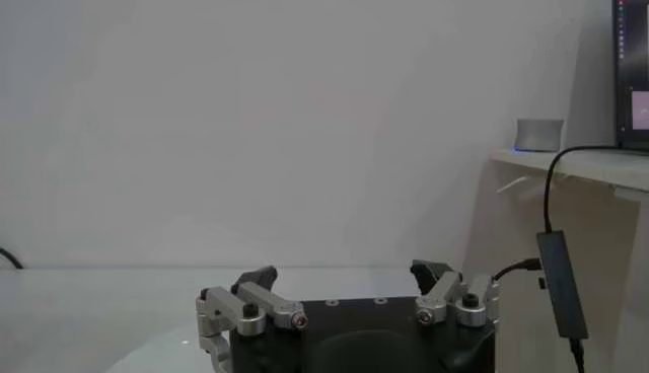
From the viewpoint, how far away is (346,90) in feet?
1.839

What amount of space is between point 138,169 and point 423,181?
50.0 centimetres

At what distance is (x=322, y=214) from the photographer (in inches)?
23.84

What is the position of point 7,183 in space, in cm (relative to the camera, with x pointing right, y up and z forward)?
(-54.9, 1.5, 56.8)

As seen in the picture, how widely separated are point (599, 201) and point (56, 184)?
859 millimetres

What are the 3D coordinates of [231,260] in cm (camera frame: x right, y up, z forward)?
(-17.7, -12.7, 61.8)

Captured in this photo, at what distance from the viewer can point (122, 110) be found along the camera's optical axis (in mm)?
552

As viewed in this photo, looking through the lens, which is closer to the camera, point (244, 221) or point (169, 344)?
point (169, 344)

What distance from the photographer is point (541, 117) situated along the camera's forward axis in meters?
0.580

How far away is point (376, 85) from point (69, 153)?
0.534m

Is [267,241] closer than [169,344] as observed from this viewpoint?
No

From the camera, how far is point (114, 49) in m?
0.531

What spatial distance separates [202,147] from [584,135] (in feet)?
2.206

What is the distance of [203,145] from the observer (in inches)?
22.42

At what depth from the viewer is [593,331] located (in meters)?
0.489

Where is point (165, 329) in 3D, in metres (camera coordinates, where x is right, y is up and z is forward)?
(-0.205, -0.174, 0.421)

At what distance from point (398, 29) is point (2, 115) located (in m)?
0.665

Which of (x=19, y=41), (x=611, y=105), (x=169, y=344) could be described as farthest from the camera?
(x=611, y=105)

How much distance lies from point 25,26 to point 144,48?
180mm

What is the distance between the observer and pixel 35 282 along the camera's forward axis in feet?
1.810

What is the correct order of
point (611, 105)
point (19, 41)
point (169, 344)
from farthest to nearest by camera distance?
point (611, 105) > point (19, 41) > point (169, 344)

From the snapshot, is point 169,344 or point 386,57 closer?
point 169,344

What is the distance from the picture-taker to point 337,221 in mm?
610
